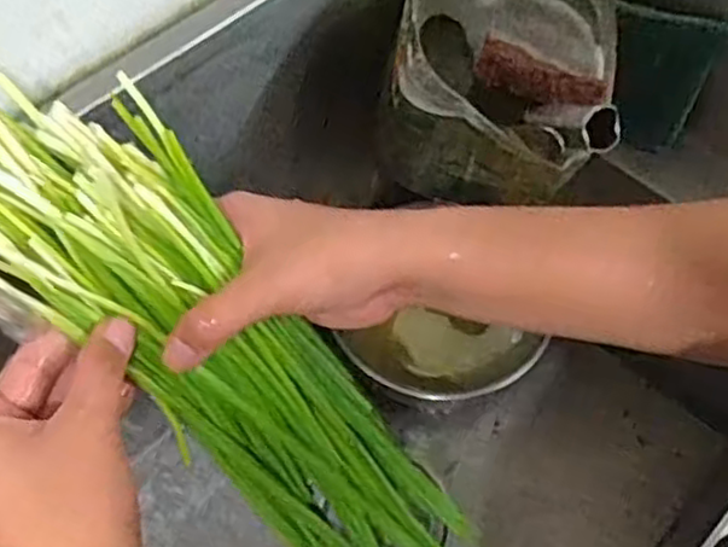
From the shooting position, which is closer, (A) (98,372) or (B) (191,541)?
(A) (98,372)

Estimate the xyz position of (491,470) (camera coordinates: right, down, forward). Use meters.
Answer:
(0.103, 0.159, 0.672)

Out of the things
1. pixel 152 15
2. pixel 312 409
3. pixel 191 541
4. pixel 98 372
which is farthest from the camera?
pixel 191 541

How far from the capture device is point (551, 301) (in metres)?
0.365

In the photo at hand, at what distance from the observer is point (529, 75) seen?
492mm

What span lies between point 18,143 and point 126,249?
60mm

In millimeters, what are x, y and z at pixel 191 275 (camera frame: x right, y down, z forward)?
(-75, 1, 359)

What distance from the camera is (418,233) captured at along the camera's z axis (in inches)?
14.32

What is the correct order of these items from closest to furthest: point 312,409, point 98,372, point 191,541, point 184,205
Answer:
point 98,372 → point 184,205 → point 312,409 → point 191,541

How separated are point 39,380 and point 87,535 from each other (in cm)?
8.0

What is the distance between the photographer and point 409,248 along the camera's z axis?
36.2cm

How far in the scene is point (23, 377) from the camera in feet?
1.078

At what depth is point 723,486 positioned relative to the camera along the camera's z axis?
0.680 metres

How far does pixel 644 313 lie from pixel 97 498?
0.231m

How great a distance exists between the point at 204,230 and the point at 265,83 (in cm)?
17.0

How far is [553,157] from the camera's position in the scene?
477mm

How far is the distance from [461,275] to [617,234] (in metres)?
0.068

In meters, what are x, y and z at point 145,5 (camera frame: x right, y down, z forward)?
(-0.118, -0.144, 0.448)

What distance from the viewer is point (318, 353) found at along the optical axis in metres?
0.402

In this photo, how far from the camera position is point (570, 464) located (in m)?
0.684

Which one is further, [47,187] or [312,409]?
[312,409]

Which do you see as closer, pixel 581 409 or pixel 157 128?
pixel 157 128

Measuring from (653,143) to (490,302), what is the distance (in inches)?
11.53
